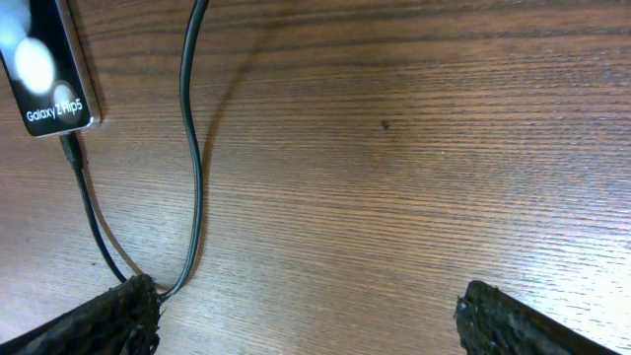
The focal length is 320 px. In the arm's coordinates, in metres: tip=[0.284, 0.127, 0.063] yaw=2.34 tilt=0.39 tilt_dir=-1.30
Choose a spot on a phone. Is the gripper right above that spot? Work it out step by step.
Phone: at (40, 48)
Going straight down, the gripper lands at: (363, 212)
Error right in the picture ≈ -0.209 m
Error up in the picture ≈ 0.086 m
Picture right, in the arm's axes = (cos(yaw), sin(yaw)) = (cos(2.34), sin(2.34)) = (-0.696, 0.718)
Picture up, in the arm's axes = (-sin(yaw), cos(yaw)) = (-0.718, -0.696)
Move = error right × picture right + error up × picture up = -0.209 × (-0.696, 0.718) + 0.086 × (-0.718, -0.696) = (0.084, -0.210) m
New position = tip + move = (0.284, 0.127) + (0.084, -0.210) = (0.368, -0.083) m
Distance to move = √(0.084² + (-0.210)²) = 0.226 m
Lined up (within 0.02 m)? 0.226 ≥ 0.02, so no
